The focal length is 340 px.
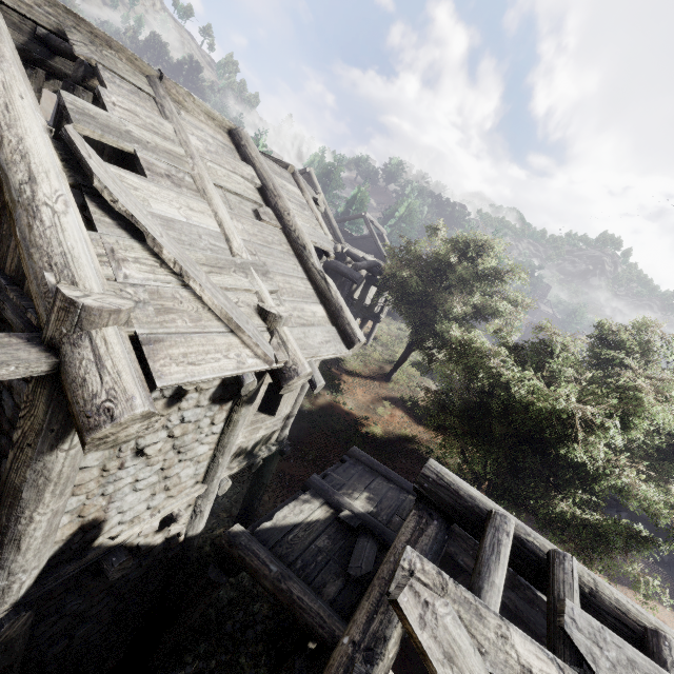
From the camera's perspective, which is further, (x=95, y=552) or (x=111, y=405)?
(x=95, y=552)

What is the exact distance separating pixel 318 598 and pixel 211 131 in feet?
29.6

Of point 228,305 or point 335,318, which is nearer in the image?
point 228,305

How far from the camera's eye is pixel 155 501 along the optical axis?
4898mm

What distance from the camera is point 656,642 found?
2.75 m

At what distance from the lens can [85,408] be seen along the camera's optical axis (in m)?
2.65

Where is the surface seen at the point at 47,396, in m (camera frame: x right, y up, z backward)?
(-2.51, -0.52, -2.93)

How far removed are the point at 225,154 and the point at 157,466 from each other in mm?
6109

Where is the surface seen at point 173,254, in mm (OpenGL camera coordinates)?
(-1987, 1003, -4090)

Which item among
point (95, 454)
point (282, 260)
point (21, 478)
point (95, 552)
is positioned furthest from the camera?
point (282, 260)

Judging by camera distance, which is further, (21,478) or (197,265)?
(197,265)

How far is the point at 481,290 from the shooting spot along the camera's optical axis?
709 inches

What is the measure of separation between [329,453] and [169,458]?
30.9 feet

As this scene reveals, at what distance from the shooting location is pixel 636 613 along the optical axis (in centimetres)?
294

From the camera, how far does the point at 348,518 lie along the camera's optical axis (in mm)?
6785

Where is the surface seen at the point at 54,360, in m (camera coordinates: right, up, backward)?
(-2.30, -0.19, -2.75)

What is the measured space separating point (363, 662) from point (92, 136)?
21.9 feet

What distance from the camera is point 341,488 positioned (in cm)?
780

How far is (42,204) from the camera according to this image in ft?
10.5

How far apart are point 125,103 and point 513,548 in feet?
26.0

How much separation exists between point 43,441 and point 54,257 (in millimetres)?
1663

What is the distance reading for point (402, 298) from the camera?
59.2 feet

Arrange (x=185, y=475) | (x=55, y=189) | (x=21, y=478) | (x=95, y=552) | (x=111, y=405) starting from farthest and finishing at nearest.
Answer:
(x=185, y=475), (x=95, y=552), (x=55, y=189), (x=21, y=478), (x=111, y=405)
